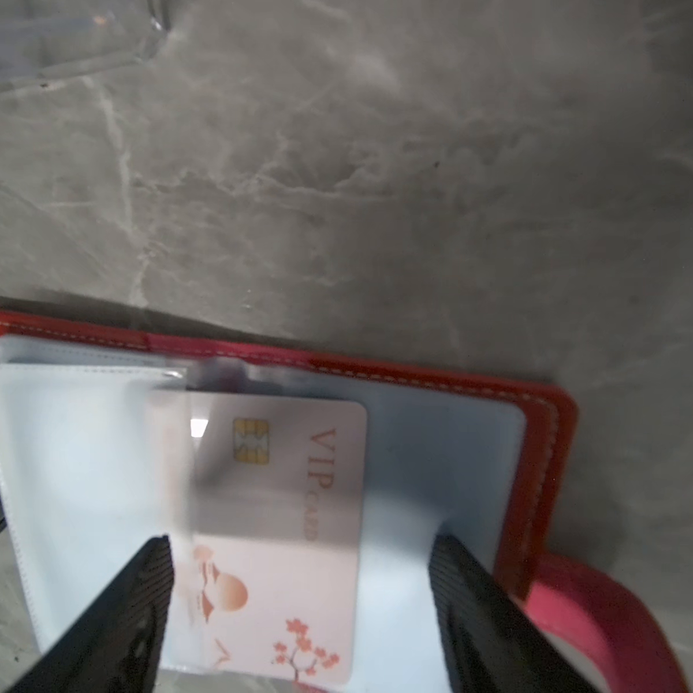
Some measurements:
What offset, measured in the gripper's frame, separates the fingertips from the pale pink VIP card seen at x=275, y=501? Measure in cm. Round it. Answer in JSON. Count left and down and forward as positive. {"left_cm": 0, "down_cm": -1, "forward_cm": 1}
